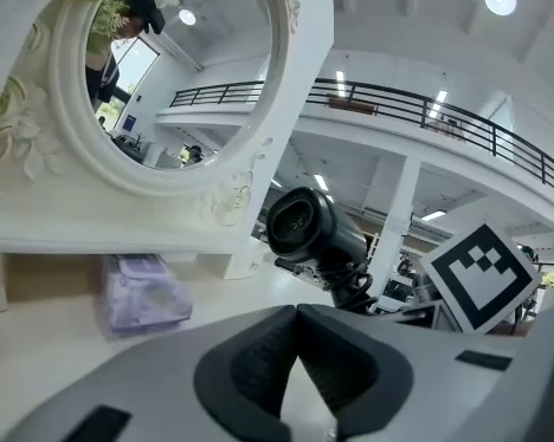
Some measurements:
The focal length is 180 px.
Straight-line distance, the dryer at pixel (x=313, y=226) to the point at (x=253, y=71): 4.91 meters.
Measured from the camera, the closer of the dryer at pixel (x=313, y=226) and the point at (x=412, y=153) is the dryer at pixel (x=313, y=226).
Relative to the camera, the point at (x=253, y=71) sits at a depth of 3.46 meters.
